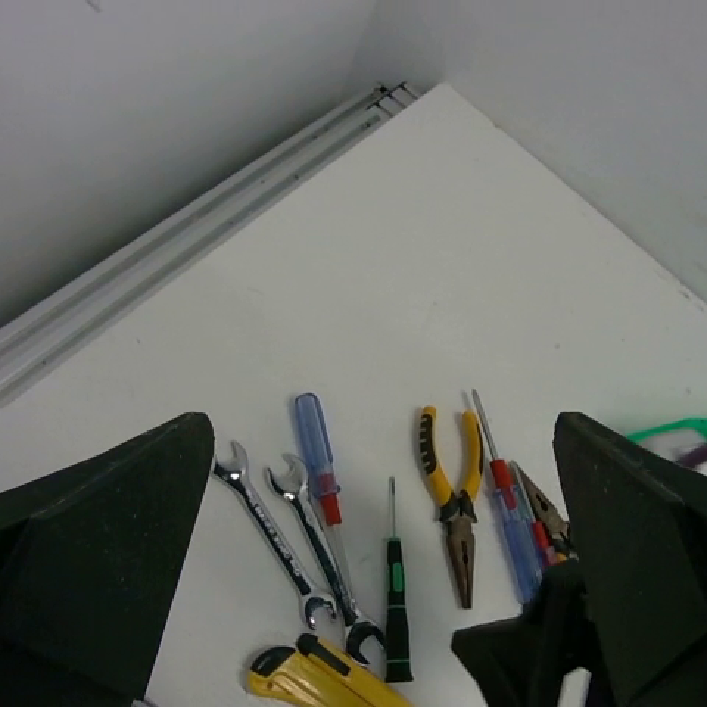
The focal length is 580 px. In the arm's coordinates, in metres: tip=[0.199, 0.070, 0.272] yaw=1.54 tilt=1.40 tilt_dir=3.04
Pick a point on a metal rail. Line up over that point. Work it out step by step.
Metal rail: pixel (152, 282)
Going straight down, the gripper lands at: (238, 578)
Gap right in the picture ~ -0.100 m
Gap up in the picture ~ 0.236 m
Picture right, in the arm's axes = (cos(yaw), sin(yaw)) = (cos(1.54), sin(1.54)) = (0.031, 1.000)
Picture up, in the arm's axes = (-sin(yaw), cos(yaw)) = (-1.000, 0.031)
Move = gap right * picture right + gap up * picture up = -0.100 * (0.031, 1.000) + 0.236 * (-1.000, 0.031) = (-0.239, -0.093) m
New position = tip + move = (0.199, 0.070) + (-0.239, -0.093) = (-0.040, -0.023) m
Distance to move = sqrt((-0.239)**2 + (-0.093)**2) = 0.256 m
Already lined up (within 0.02 m)? 0.256 >= 0.02, so no
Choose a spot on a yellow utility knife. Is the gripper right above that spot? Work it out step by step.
Yellow utility knife: pixel (320, 679)
Going straight down, the gripper lands at: (238, 578)
Gap right in the picture ~ 0.058 m
Gap up in the picture ~ -0.061 m
Picture right, in the arm's axes = (cos(yaw), sin(yaw)) = (cos(1.54), sin(1.54)) = (0.031, 1.000)
Picture up, in the arm's axes = (-sin(yaw), cos(yaw)) = (-1.000, 0.031)
Move = gap right * picture right + gap up * picture up = 0.058 * (0.031, 1.000) + (-0.061) * (-1.000, 0.031) = (0.063, 0.056) m
New position = tip + move = (0.199, 0.070) + (0.063, 0.056) = (0.262, 0.126) m
Distance to move = sqrt(0.063**2 + 0.056**2) = 0.084 m
Lined up (within 0.02 m)? 0.084 >= 0.02, so no
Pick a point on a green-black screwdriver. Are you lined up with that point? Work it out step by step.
Green-black screwdriver: pixel (396, 604)
Going straight down, the gripper lands at: (238, 578)
Gap right in the picture ~ 0.111 m
Gap up in the picture ~ -0.014 m
Picture right, in the arm's axes = (cos(yaw), sin(yaw)) = (cos(1.54), sin(1.54)) = (0.031, 1.000)
Picture up, in the arm's axes = (-sin(yaw), cos(yaw)) = (-1.000, 0.031)
Move = gap right * picture right + gap up * picture up = 0.111 * (0.031, 1.000) + (-0.014) * (-1.000, 0.031) = (0.017, 0.111) m
New position = tip + move = (0.199, 0.070) + (0.017, 0.111) = (0.216, 0.181) m
Distance to move = sqrt(0.017**2 + 0.111**2) = 0.112 m
Lined up (within 0.02 m)? 0.112 >= 0.02, so no
